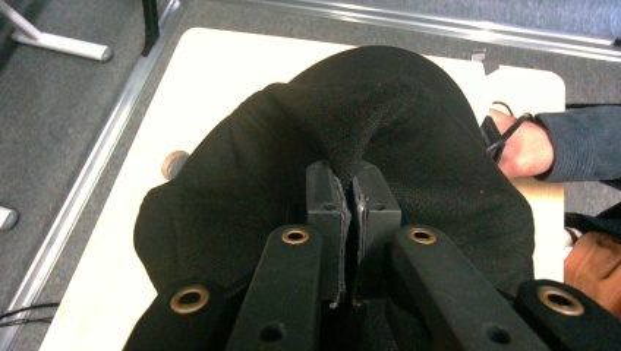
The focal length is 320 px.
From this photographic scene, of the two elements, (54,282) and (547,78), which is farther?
(54,282)

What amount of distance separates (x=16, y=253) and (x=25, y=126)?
0.52 m

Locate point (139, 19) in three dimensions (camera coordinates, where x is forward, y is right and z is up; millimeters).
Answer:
(1398, -757, 693)

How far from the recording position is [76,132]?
4.042 feet

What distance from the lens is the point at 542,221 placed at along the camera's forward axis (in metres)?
0.39

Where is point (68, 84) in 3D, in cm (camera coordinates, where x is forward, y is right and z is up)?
(132.0, -101.6, 38.5)

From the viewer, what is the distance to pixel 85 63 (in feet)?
4.41

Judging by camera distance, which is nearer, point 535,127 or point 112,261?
point 535,127

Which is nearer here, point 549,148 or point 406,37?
point 549,148

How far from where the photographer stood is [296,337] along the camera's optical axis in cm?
4.8

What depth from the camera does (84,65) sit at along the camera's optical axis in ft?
4.41

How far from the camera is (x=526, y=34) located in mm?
1176

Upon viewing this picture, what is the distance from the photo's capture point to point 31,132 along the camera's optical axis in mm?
1257

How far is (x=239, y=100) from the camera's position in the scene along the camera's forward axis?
0.48m

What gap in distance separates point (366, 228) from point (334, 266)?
0.01m

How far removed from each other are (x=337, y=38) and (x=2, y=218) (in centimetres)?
137.9

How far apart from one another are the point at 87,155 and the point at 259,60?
1.03m

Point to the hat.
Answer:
[409, 138]
